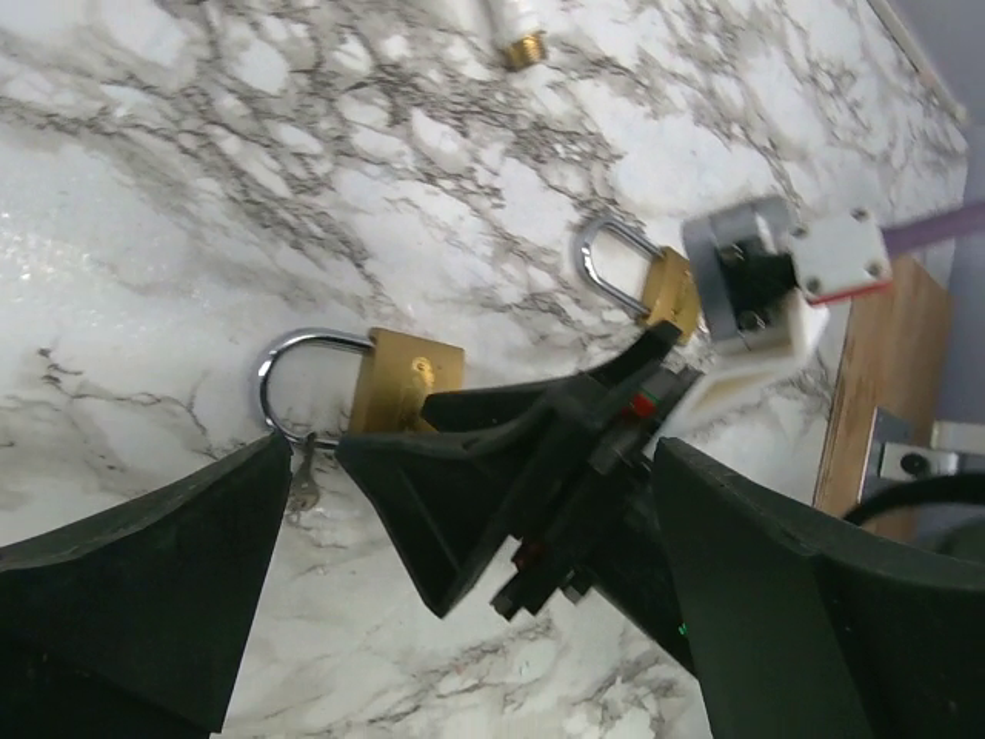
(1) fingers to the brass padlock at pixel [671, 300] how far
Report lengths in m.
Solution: 0.291
